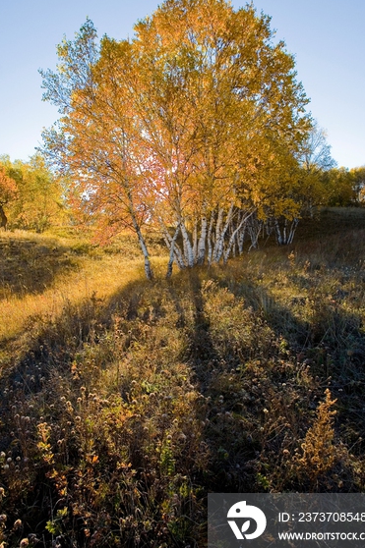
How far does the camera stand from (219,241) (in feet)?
46.9

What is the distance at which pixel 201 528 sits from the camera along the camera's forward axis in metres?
2.59

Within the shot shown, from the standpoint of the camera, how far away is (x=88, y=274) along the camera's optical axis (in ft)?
51.3

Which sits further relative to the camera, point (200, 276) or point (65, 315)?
point (200, 276)

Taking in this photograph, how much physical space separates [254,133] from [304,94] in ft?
11.9

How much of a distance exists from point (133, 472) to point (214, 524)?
2.77ft

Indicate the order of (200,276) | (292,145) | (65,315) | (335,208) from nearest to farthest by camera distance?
(65,315) < (200,276) < (292,145) < (335,208)

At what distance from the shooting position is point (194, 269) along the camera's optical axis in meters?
12.9

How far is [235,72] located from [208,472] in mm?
13511

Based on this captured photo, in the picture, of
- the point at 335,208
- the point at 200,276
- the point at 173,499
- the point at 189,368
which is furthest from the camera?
the point at 335,208

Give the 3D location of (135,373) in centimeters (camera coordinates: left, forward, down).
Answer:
(77, 461, 160)

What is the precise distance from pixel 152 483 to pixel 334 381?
292 cm

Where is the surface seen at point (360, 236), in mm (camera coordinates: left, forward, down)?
(-9209, 15216, -2015)

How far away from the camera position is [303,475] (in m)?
3.02

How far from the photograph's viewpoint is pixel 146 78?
9.65 meters

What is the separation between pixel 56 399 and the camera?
13.6ft

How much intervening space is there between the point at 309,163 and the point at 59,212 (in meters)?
31.5

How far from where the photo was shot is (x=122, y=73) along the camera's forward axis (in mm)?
10380

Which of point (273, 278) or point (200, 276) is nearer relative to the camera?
point (273, 278)

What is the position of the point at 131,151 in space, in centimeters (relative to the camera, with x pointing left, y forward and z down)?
(210, 1122, -500)

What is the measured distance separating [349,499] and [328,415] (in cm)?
71

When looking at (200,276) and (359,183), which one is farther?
(359,183)

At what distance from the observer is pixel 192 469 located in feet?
10.1
